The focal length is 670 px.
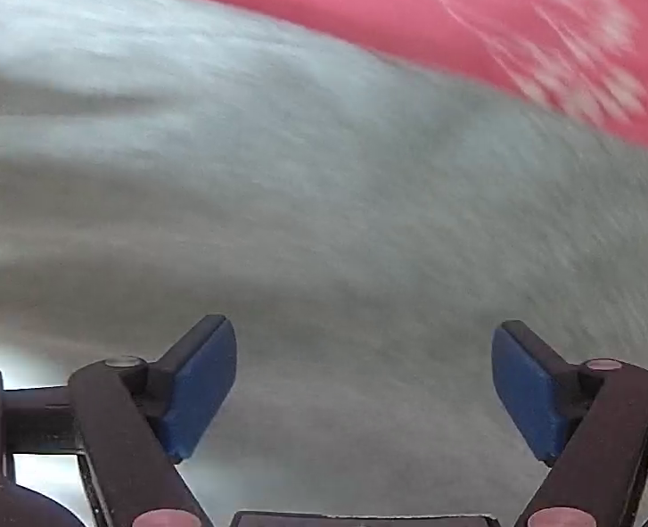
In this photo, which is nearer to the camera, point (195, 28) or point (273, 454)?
point (273, 454)

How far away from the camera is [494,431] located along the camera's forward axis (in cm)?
22.3

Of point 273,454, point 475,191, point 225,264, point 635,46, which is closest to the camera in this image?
point 273,454

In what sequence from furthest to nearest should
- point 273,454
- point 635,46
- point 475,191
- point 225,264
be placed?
1. point 635,46
2. point 475,191
3. point 225,264
4. point 273,454

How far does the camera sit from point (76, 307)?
0.211 meters

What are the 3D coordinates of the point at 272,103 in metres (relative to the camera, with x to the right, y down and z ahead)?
(-0.021, -0.064, 0.266)

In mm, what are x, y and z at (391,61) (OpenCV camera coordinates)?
(29, -87, 280)

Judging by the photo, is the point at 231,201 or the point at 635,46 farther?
the point at 635,46

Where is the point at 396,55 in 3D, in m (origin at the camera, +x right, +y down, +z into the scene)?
(0.034, -0.099, 0.309)

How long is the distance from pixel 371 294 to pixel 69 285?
0.106 m

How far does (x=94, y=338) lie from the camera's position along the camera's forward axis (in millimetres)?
205

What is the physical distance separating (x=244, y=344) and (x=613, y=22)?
0.301 meters

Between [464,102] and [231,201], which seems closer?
[231,201]

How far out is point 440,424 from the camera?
221mm

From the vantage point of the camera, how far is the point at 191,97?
0.856 ft

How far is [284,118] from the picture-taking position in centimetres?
26.6

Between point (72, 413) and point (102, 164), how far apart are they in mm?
166

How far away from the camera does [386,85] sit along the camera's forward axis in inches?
10.80

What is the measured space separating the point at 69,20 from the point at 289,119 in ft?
0.343

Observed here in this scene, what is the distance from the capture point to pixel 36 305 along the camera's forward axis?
20.6 centimetres

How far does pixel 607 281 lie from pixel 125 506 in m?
0.241

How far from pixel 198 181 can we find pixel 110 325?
67 millimetres

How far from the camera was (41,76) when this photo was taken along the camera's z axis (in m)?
0.250
